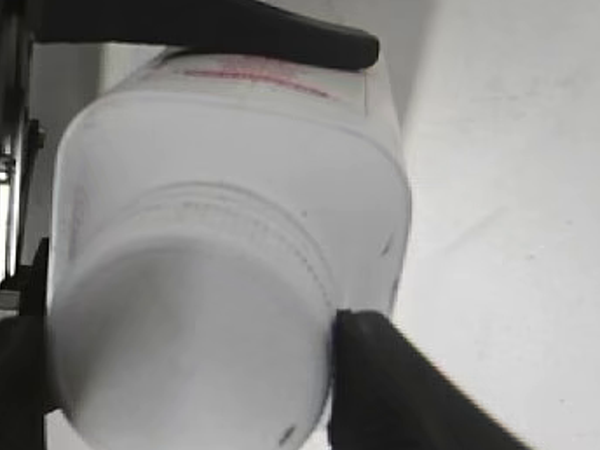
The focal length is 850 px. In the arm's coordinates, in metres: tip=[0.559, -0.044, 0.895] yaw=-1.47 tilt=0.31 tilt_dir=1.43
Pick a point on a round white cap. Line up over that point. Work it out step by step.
Round white cap: at (187, 354)
Going straight down, the gripper lands at: (190, 379)
Gap right in the image ≈ 0.001 m
Gap up in the image ≈ 0.007 m
Image right, in the arm's axes = (cos(yaw), sin(yaw)) = (cos(-1.47), sin(-1.47)) = (0.101, -0.995)
Image up, in the arm's axes = (-sin(yaw), cos(yaw)) = (0.995, 0.101)
Move = gap right · image right + gap up · image up = 0.001 · (0.101, -0.995) + 0.007 · (0.995, 0.101) = (0.007, 0.000) m
Goal = tip + move = (0.559, -0.044) + (0.007, 0.000) = (0.566, -0.044) m
Distance to move = √(0.007² + 0.000²) = 0.007 m
Lined up to begin with (within 0.02 m)? 0.007 < 0.02, so yes
